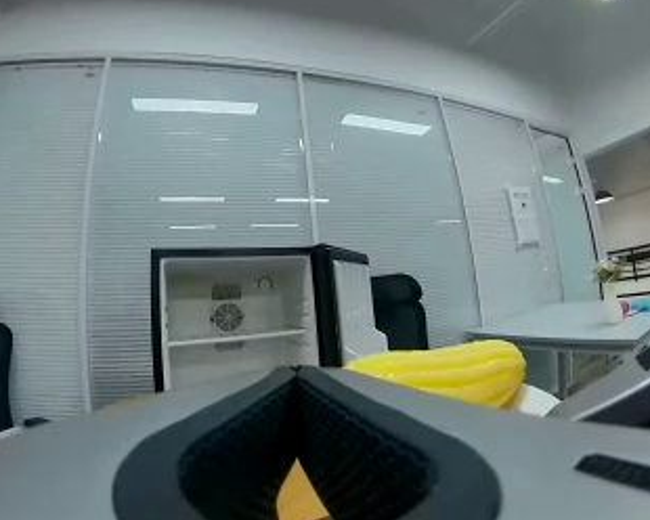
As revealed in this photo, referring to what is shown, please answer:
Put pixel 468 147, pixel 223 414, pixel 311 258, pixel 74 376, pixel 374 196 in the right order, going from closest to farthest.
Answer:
pixel 223 414 < pixel 311 258 < pixel 74 376 < pixel 374 196 < pixel 468 147

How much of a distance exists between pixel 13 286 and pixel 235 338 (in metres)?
1.04

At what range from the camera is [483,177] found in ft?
6.76

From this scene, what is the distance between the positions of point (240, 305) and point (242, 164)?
798 mm

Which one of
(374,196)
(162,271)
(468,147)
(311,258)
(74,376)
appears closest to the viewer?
(162,271)

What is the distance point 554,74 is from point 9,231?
15.711ft

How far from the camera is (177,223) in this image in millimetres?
1283

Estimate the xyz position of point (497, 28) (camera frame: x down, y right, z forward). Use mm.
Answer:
(-2153, 1721, 2371)

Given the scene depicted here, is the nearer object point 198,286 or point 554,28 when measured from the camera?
point 198,286

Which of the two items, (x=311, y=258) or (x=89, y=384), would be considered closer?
(x=311, y=258)

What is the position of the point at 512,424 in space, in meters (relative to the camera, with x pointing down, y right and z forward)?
(0.043, 0.048, 0.072)

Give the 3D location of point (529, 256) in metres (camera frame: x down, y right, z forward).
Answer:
(0.008, 1.513, 2.163)

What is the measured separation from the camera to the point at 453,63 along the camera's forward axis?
217.0 centimetres

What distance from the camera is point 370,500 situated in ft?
0.26

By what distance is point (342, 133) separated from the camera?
166.4 centimetres

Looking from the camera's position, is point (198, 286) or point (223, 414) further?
point (198, 286)

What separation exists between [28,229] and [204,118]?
0.96 meters

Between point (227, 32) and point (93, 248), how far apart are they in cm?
136.9

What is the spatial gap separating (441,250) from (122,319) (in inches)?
66.14

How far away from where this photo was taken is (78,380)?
105.5 centimetres

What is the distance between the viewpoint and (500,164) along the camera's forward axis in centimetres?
216.6

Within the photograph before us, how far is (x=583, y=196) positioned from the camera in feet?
8.84

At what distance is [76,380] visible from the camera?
3.446 ft
